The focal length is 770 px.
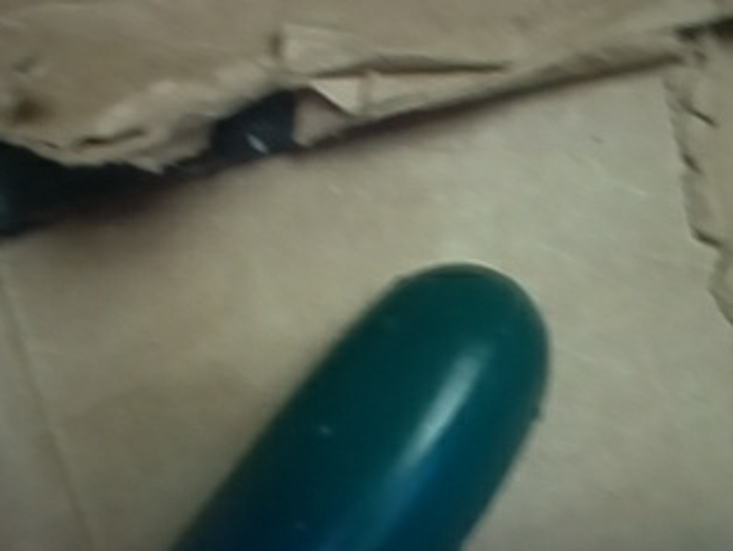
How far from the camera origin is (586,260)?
105 millimetres

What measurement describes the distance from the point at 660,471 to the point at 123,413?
75 mm

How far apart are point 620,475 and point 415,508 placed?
0.116 ft

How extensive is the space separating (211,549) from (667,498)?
2.47 inches

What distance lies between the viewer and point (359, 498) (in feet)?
0.275

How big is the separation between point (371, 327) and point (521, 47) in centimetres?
4.0

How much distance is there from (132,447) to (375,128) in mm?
54

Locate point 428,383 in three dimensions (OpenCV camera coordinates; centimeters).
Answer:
(0.7, 1.2, 8.7)

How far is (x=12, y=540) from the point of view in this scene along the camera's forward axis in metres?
0.098

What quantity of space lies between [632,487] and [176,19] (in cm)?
8.5

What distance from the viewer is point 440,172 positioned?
4.14 inches

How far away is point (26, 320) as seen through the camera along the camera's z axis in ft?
0.335

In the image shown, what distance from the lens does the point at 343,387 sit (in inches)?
3.53

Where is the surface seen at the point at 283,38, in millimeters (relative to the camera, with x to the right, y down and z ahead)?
(-10, -27, 91)

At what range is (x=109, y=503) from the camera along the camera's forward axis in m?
0.101

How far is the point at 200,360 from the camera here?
10.3 cm

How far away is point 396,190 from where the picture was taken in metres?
0.105

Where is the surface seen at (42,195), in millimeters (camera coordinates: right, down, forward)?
(-41, -10, 99)
